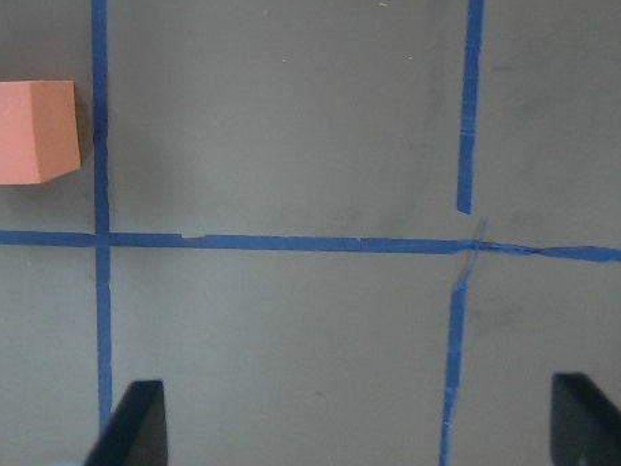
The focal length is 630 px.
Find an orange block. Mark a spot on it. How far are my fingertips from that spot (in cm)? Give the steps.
Where the fingertips would meet: at (354, 392), depth ≈ 16.0 cm
Orange block: at (2, 133), depth ≈ 36.2 cm
Ahead = object depth - fingertip depth = 36.2 - 16.0 = 20.2 cm
Right of the fingertips ≈ -18.6 cm
Down from the fingertips ≈ -7.5 cm
Straight-line distance = √(ahead² + right² + down²) = √(20.2² + (-18.6)² + (-7.5)²) = 28.5 cm
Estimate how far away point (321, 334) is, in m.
0.438
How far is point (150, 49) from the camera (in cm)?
41.3
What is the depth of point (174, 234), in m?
0.431
